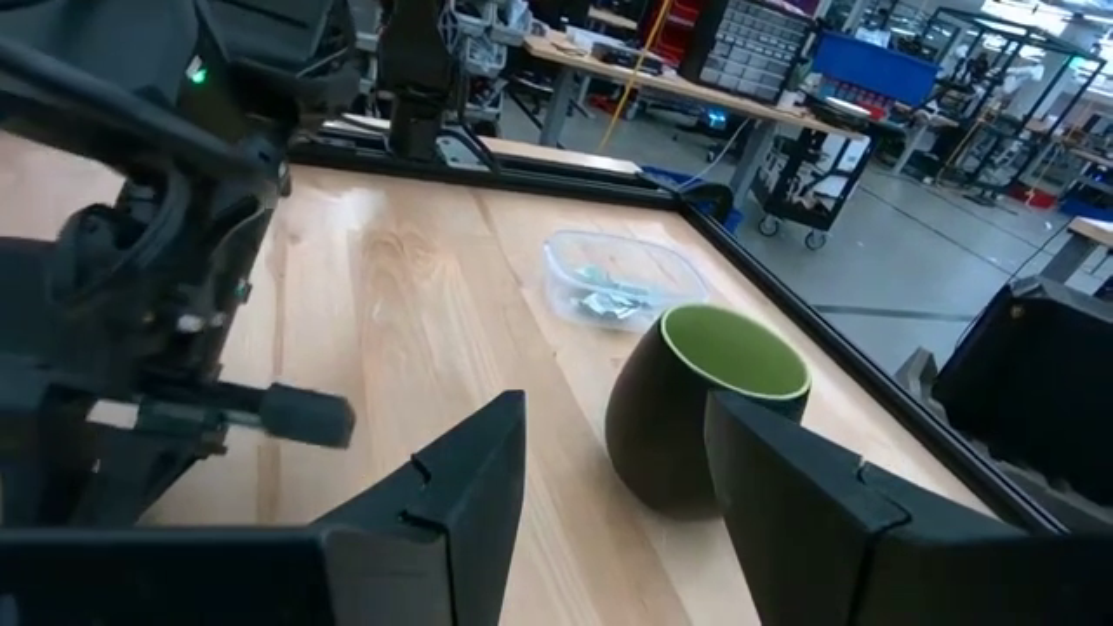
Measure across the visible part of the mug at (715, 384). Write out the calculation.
Physical size ~ 12.0 cm
Edges: (627, 483), (765, 329)
Size in the image = sqrt((765 - 627)**2 + (483 - 329)**2) = 207 px
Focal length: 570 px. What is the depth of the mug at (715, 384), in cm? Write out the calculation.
Distance from the camera = focal length * physical size / size in the image = 570 * 12.0 / 207 = 33.0 cm
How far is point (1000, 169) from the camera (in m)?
4.722
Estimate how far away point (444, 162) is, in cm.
63.3
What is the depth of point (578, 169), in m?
0.751
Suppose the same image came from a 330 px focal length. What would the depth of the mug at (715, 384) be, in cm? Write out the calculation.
Distance from the camera = focal length * physical size / size in the image = 330 * 12.0 / 207 = 19.1 cm
